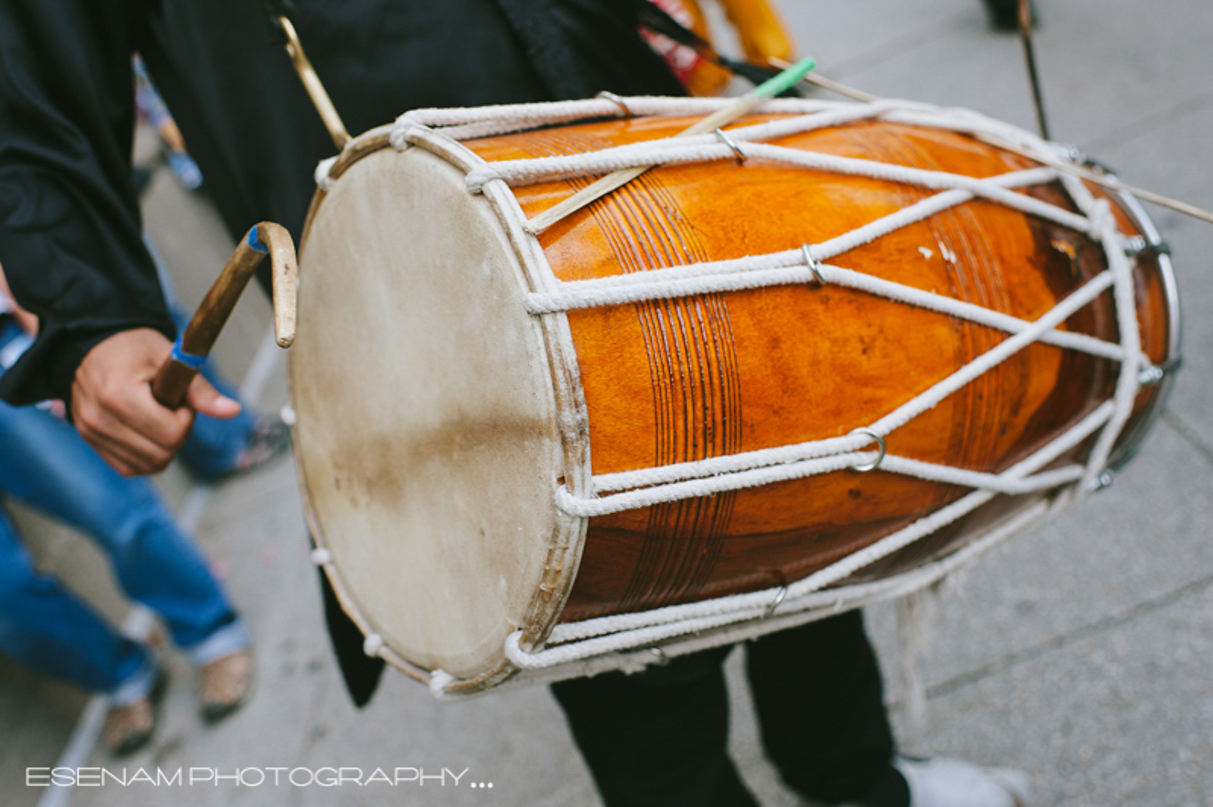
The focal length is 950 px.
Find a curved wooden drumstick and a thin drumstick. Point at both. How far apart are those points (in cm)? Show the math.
Curved wooden drumstick: pixel (225, 305), depth ≈ 63.6 cm
Thin drumstick: pixel (696, 129), depth ≈ 64.9 cm
Difference in the image plane ≈ 34.1 cm
Depth difference = 64.9 − 63.6 = 1.3 cm
Total distance = √(difference in the image plane² + depth difference²) = √(34.1² + 1.3²) = 34.1 cm
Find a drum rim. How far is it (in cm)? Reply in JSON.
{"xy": [561, 402], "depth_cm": 53.0}
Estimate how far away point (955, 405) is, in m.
0.655
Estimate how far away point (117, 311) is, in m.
0.735
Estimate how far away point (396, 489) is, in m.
0.687
